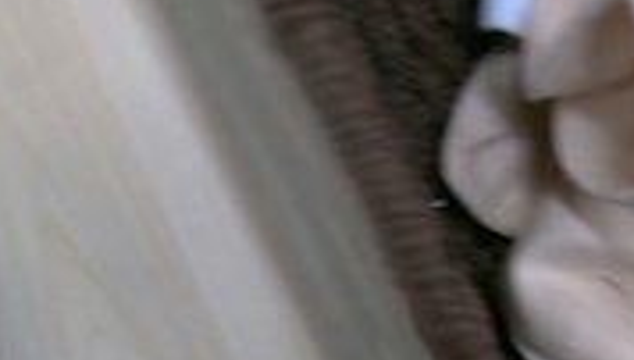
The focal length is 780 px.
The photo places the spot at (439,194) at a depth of 9 inches.
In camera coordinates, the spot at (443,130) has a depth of 9 inches.
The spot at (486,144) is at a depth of 9 inches.
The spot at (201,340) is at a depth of 9 inches.
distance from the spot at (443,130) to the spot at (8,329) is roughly 6 inches
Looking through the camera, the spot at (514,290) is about 8 inches away.
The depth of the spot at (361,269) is 9 inches.
